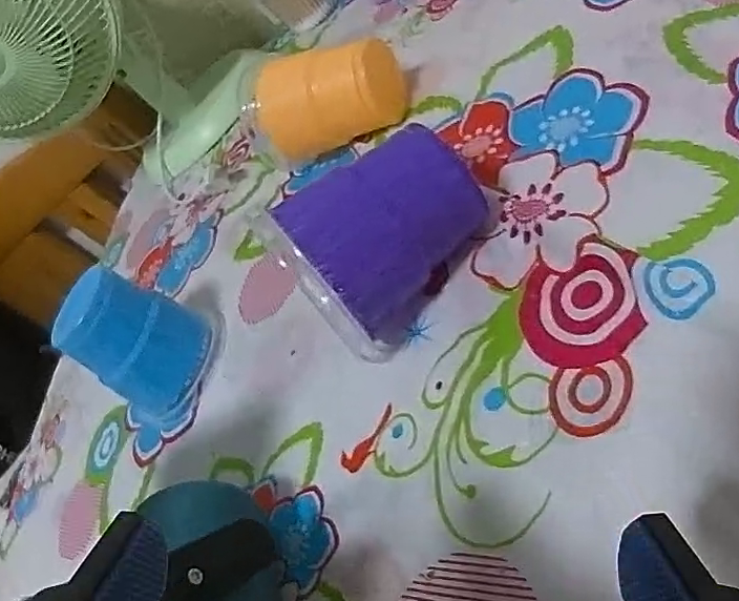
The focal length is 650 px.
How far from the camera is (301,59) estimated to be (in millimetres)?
357

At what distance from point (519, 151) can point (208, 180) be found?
1.015ft

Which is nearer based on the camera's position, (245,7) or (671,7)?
(671,7)

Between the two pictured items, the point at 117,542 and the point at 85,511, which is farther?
the point at 85,511

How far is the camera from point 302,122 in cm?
35.9

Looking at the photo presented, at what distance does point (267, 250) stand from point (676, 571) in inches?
12.76

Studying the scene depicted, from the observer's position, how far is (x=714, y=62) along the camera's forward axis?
0.237 meters

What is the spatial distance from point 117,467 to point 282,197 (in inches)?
7.90

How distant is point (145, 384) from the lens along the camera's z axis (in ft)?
1.103

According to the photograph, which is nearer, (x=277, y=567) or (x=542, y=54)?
(x=277, y=567)

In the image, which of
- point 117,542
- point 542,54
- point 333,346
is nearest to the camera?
point 117,542

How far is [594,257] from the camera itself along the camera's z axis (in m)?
0.226

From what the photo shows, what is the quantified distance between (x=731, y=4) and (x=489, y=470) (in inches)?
9.48

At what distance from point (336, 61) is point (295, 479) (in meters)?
0.225

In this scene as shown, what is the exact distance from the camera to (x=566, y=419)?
0.198m

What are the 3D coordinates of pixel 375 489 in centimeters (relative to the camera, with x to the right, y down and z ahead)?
(0.2, 6.9, 23.2)

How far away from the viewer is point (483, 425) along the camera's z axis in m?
0.218

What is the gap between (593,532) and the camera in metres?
0.171

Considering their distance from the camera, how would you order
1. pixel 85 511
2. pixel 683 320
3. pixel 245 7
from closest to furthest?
1. pixel 683 320
2. pixel 85 511
3. pixel 245 7

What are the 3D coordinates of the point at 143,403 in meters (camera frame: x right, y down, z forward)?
(-0.128, 0.057, 0.347)

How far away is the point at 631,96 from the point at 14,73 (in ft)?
1.503

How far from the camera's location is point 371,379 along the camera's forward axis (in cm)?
26.7

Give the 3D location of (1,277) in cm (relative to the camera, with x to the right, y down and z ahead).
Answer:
(-62.6, -4.8, 97.6)
